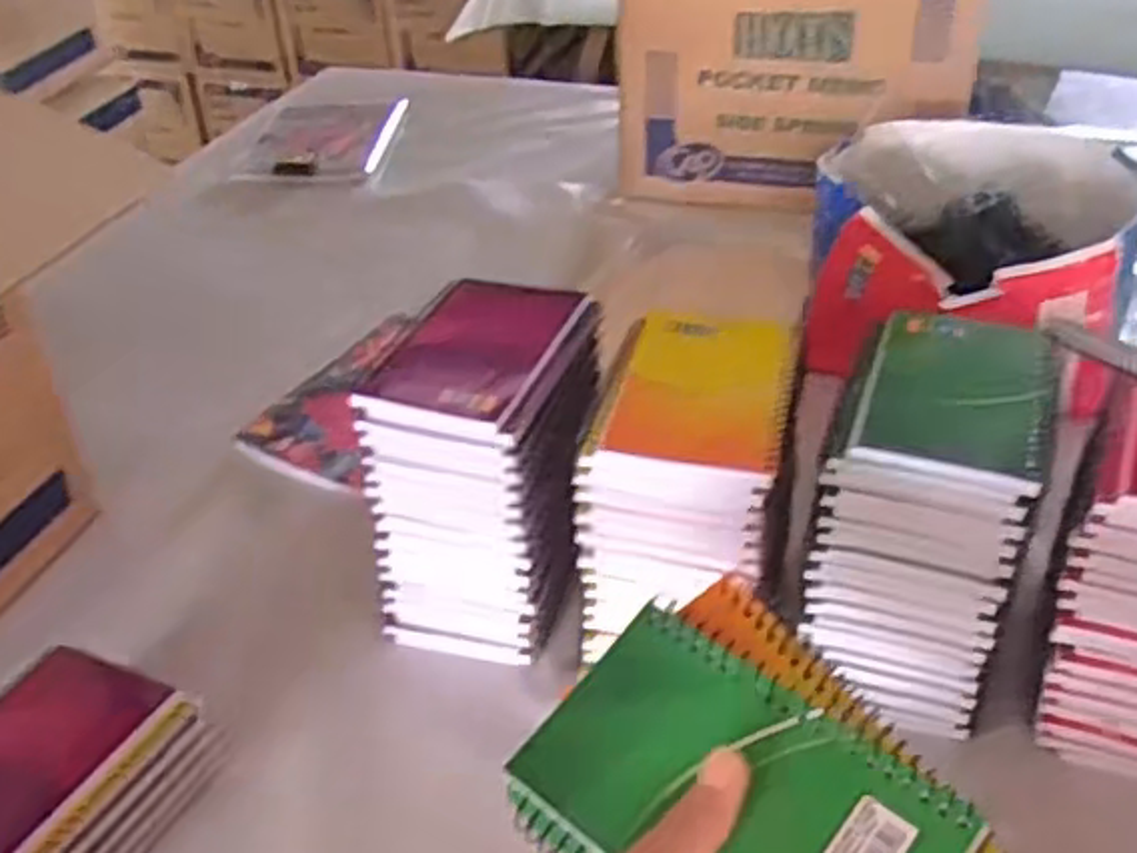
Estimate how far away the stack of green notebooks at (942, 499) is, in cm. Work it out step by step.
Edge pixels: (1012, 325), (899, 727)
Actual span ≈ 21.9 cm
Apparent span = sqrt((1012 - 899)^2 + (727 - 325)^2) = 418 px
Focal length ≈ 1110 px
Distance from the camera = focal length * actual span / apparent span = 1110 * 21.9 / 418 = 58.2 cm
